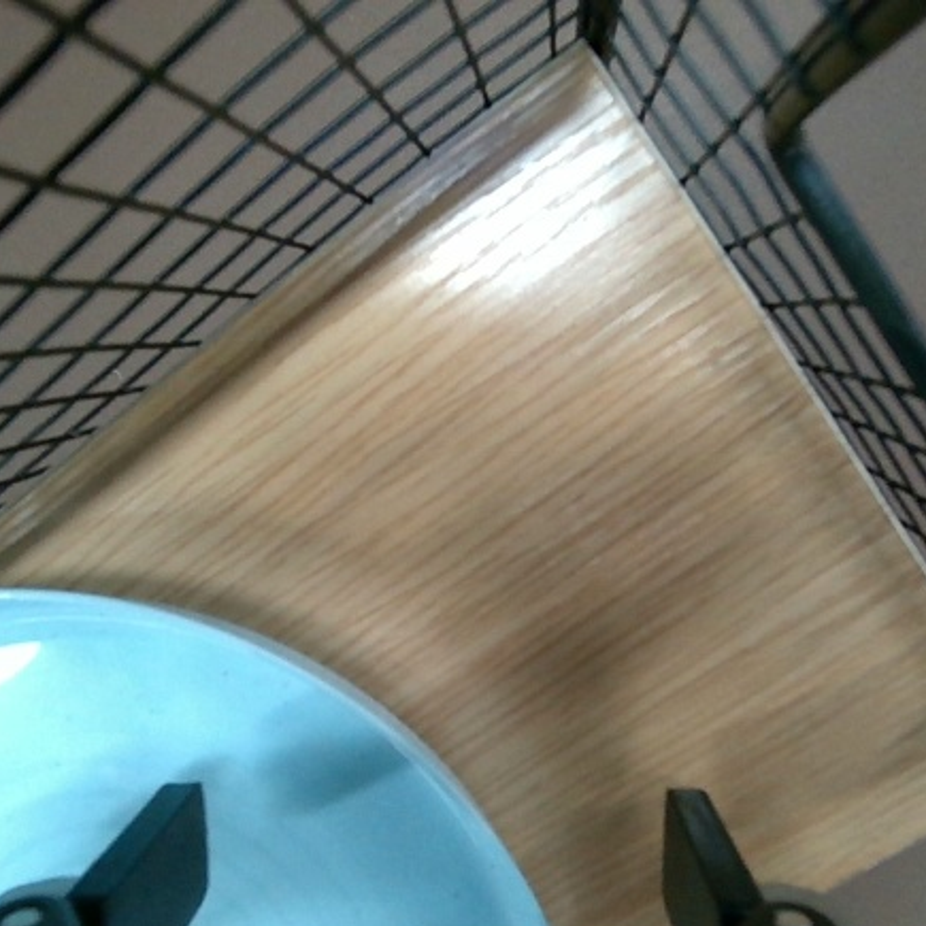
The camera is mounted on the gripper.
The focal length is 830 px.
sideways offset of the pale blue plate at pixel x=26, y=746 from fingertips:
Left: 7.9cm
